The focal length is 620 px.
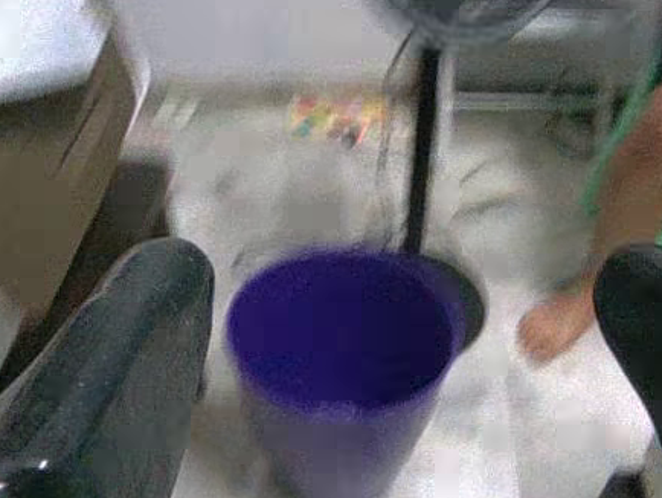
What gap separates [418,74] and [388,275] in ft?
1.006

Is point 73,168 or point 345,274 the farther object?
point 345,274

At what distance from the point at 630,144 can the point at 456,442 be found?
20.66 inches

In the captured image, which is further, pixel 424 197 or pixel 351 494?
pixel 424 197

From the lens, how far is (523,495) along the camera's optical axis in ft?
2.941

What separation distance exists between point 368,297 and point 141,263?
0.801 m

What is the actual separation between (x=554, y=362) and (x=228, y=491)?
594mm

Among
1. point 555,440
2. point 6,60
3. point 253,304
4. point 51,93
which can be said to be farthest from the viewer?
point 555,440

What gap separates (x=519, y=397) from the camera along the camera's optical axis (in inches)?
40.51

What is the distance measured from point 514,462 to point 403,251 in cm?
39.3

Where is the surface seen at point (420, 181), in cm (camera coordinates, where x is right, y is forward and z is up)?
(14.6, 100.7, 11.0)

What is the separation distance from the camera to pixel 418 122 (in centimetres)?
94.5

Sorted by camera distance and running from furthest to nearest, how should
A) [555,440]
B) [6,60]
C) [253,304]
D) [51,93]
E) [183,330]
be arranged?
[555,440]
[253,304]
[51,93]
[6,60]
[183,330]

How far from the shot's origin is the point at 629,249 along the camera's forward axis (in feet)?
0.308

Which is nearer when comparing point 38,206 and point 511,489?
point 38,206

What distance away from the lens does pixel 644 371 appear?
8.8 centimetres

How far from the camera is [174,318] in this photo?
0.081 metres

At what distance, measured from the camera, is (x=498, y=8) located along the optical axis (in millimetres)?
707

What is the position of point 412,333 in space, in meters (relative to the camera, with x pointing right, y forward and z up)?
(0.113, 0.856, -0.118)

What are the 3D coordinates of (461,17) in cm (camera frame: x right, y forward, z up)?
(15.4, 71.8, 27.4)

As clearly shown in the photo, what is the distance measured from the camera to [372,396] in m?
0.968

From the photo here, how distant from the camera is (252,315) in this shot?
81.3cm

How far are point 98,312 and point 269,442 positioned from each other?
746mm
